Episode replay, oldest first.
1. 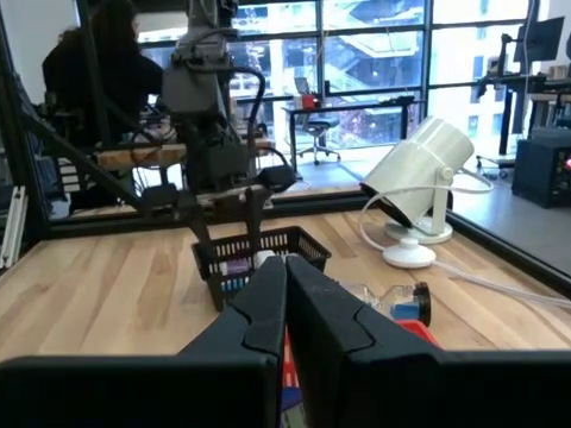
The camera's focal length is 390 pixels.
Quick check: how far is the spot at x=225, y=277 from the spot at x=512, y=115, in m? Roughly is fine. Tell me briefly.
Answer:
Looks like 4.2 metres.
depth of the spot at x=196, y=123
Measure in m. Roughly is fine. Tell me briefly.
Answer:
It's 0.4 metres away.
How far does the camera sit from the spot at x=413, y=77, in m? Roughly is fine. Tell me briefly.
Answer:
I'd say 4.3 metres.
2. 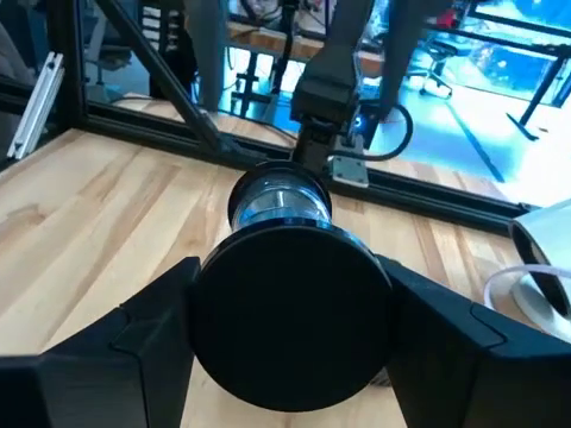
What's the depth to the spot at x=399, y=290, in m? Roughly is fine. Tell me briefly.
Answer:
The depth is 0.1 metres.
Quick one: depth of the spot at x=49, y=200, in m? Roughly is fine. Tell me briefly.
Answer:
It's 0.4 metres away.
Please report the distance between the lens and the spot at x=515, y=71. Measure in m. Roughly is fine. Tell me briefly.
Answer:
The camera is 3.6 metres from the spot at x=515, y=71.
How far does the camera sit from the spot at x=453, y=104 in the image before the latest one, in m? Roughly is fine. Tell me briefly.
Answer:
About 4.4 metres from the camera.
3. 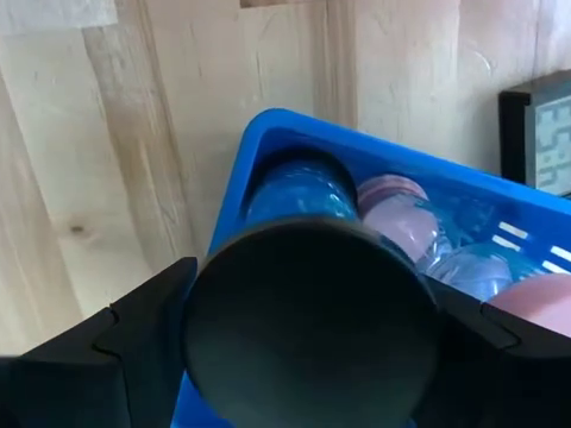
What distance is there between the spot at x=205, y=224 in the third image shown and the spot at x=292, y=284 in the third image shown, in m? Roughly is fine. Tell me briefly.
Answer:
The distance is about 0.1 metres.
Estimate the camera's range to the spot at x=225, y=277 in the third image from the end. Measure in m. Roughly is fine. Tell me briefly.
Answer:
Roughly 0.4 metres.
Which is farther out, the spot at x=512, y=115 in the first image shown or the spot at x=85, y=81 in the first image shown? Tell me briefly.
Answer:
It would be the spot at x=512, y=115 in the first image shown.
